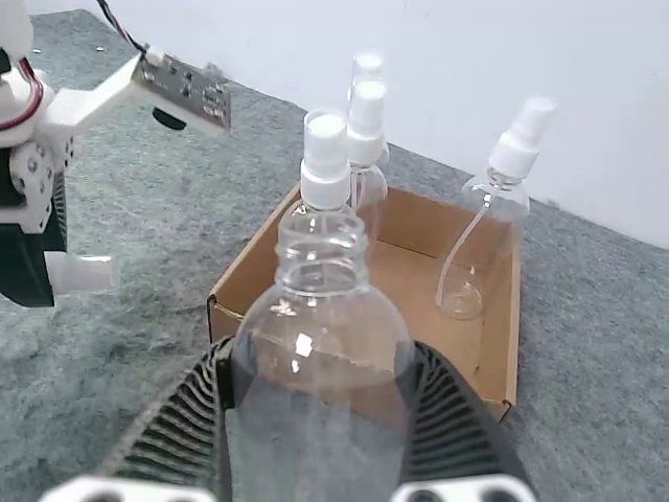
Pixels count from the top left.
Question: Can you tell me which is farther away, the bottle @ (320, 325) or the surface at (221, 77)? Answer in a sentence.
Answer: Between the bottle @ (320, 325) and the surface at (221, 77), the one lying at greater depth is the surface at (221, 77).

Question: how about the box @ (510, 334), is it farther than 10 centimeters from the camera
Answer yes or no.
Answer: Yes

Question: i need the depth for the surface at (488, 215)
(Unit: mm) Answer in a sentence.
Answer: The distance between the lens and the surface at (488, 215) is 288 millimeters.

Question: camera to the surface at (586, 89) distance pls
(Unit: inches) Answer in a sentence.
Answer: In camera coordinates, the surface at (586, 89) has a depth of 15.4 inches.

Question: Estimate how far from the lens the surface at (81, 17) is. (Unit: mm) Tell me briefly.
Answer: The depth of the surface at (81, 17) is 661 millimeters.

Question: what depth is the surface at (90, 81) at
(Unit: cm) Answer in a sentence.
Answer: The z-distance from the camera to the surface at (90, 81) is 51.7 centimeters.

